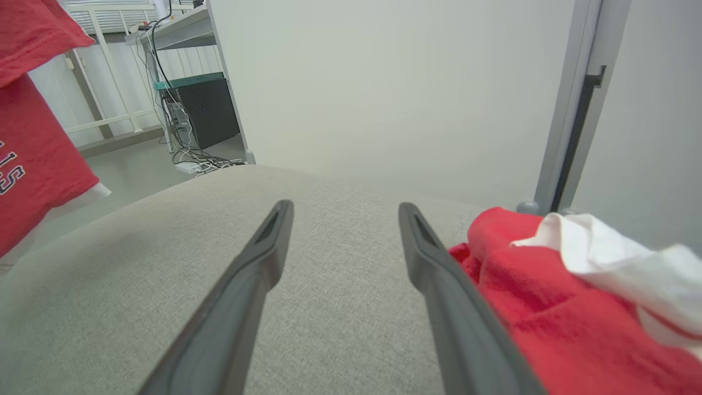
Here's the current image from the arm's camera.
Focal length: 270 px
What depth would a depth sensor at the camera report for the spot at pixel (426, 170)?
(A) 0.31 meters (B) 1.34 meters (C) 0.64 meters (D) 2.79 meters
C
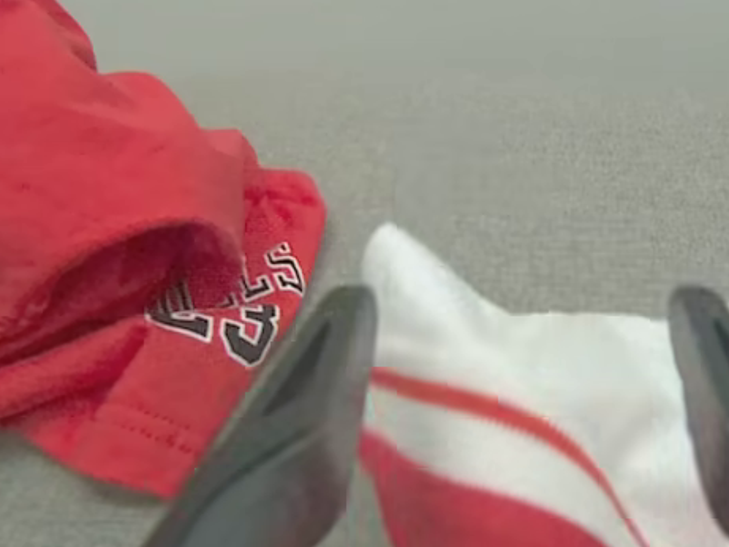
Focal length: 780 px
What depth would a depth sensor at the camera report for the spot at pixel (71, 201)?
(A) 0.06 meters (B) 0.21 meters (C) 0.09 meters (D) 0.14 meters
B
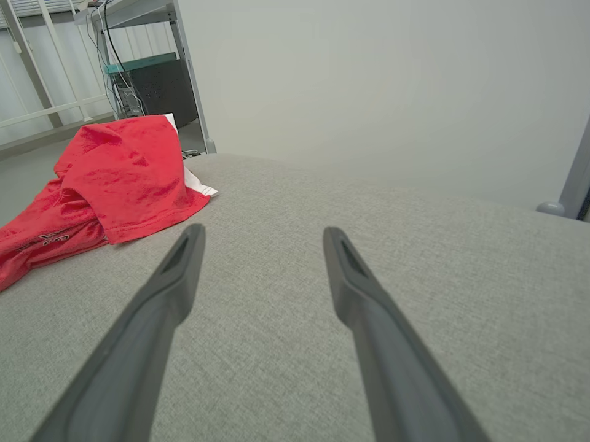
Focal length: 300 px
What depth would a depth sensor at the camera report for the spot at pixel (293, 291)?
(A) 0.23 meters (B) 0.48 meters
A
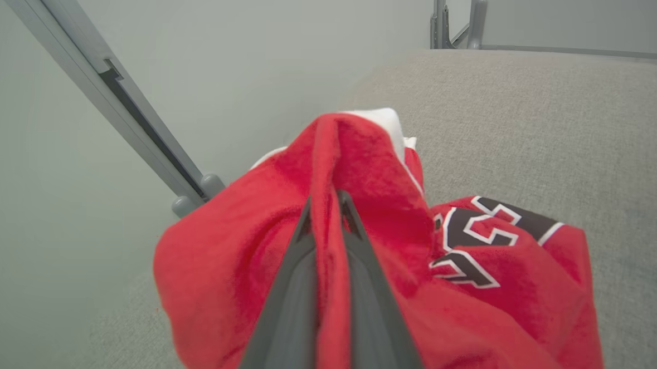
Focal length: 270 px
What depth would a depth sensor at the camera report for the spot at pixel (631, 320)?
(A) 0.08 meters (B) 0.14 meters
B
